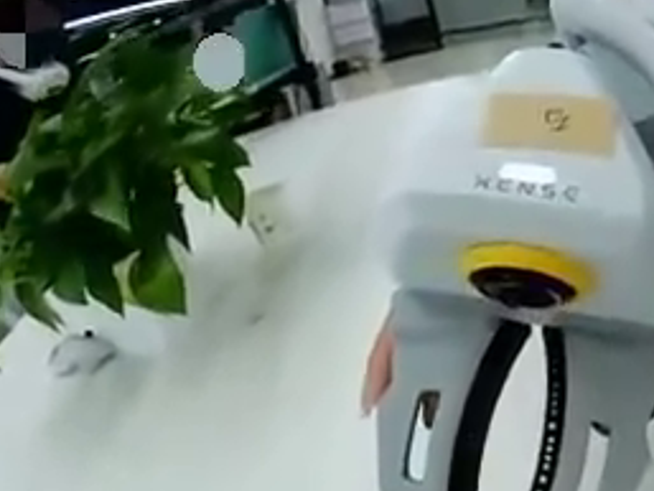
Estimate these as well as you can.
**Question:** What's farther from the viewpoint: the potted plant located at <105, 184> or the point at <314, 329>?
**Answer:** The point at <314, 329>.

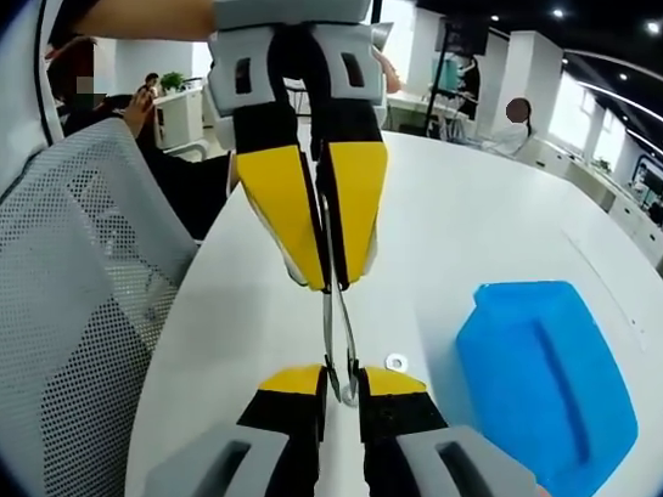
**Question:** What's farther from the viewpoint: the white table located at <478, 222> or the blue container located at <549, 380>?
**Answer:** The white table.

